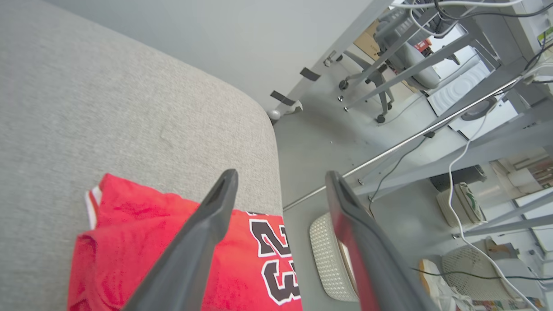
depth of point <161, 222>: 174 millimetres
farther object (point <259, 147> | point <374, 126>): Point <374, 126>
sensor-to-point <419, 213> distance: 1886 millimetres
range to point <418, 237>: 1691 millimetres
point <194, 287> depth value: 63 millimetres
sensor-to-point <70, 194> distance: 176 millimetres
